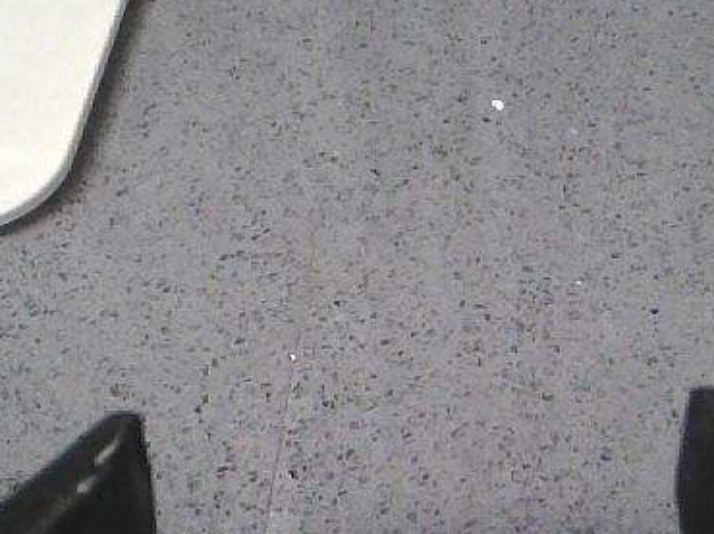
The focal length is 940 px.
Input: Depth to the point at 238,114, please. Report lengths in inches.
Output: 14.7 inches
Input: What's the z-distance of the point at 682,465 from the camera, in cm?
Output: 11.4 centimeters
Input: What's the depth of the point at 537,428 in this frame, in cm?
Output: 29.5 centimeters
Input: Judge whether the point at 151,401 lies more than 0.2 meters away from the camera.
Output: Yes
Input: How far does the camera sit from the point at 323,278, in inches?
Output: 13.1 inches
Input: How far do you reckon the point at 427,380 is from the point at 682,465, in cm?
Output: 19.4 centimeters
